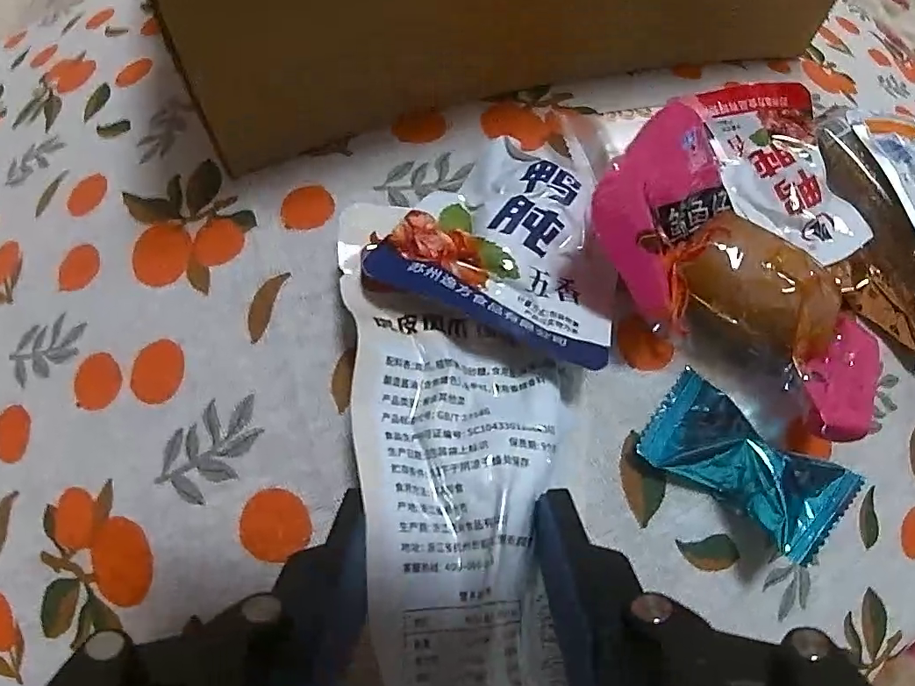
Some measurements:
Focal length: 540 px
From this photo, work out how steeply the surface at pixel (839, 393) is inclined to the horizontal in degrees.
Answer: 19
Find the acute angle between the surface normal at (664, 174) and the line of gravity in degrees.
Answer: 42
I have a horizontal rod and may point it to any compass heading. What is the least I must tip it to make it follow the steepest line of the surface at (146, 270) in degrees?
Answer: 0
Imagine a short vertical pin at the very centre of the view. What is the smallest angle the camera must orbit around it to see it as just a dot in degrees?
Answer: 22
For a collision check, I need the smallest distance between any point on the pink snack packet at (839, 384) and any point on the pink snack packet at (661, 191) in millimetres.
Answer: 45
